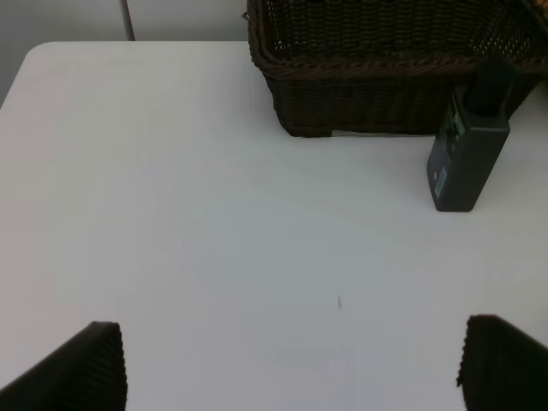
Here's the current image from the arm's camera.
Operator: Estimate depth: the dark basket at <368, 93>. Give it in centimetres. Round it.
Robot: 48 cm
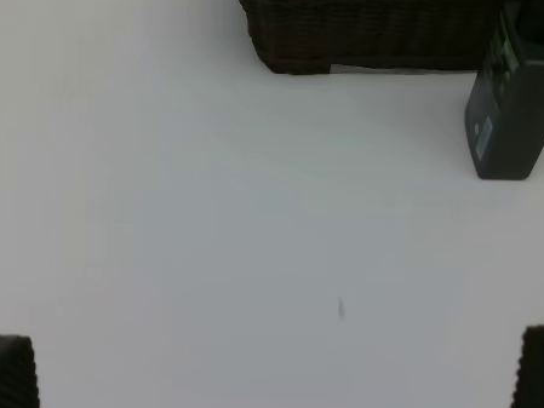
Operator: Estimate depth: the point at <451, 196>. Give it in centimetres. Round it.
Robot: 47 cm
